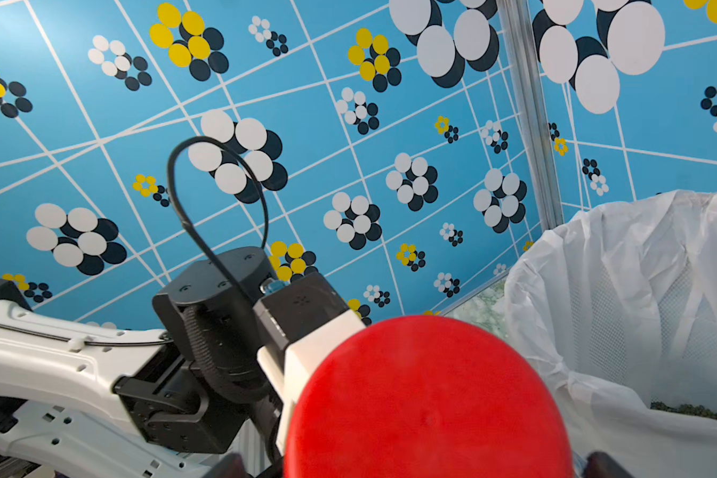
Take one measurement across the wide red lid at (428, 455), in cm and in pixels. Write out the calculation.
Real size: about 5.8 cm
Opposite edges: (286, 455), (570, 455)
Size in pixels = 570 - 286 = 284 px
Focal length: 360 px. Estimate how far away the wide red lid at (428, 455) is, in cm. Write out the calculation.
Distance from the camera = focal length * real size / size in pixels = 360 * 5.8 / 284 = 7.4 cm
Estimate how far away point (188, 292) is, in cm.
20.9
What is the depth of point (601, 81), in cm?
58.7
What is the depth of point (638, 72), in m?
0.529
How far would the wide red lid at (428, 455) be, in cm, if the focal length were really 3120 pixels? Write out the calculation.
Distance from the camera = focal length * real size / size in pixels = 3120 * 5.8 / 284 = 63.7 cm
